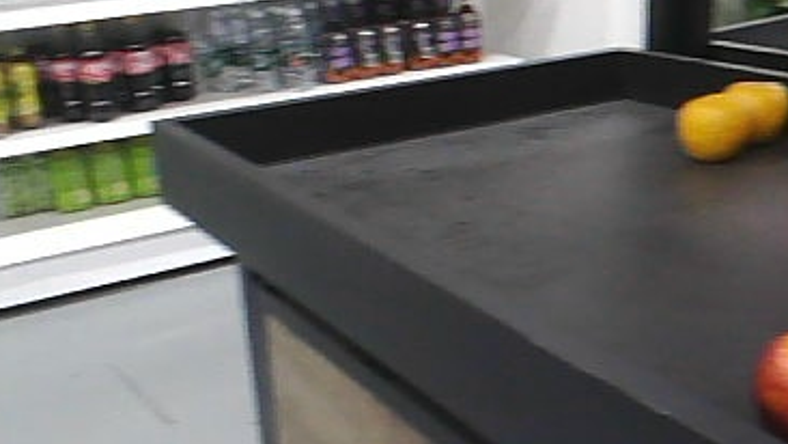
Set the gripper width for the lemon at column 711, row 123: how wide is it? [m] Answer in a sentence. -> The lemon at column 711, row 123 has a width of 0.09 m.
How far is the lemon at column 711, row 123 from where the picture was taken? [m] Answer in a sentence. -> The camera's distance to the lemon at column 711, row 123 comes out to 1.23 m.
